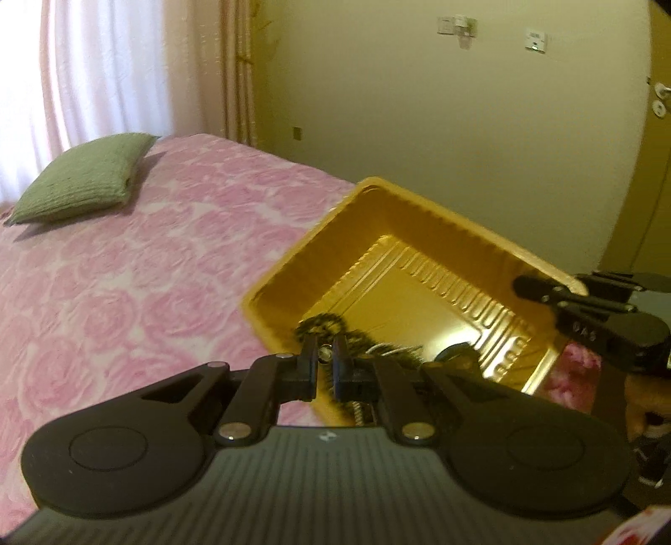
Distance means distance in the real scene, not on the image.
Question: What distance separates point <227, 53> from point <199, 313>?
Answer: 1.80 m

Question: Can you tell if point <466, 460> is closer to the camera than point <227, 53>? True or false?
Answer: True

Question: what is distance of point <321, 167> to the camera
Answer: 1.93 m

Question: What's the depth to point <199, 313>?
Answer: 0.36 m

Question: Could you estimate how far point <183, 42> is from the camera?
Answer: 1.29 m

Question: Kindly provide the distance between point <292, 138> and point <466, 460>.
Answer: 2.16 m

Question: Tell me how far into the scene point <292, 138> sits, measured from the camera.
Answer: 2.00 m

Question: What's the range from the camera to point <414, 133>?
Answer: 1.36 m

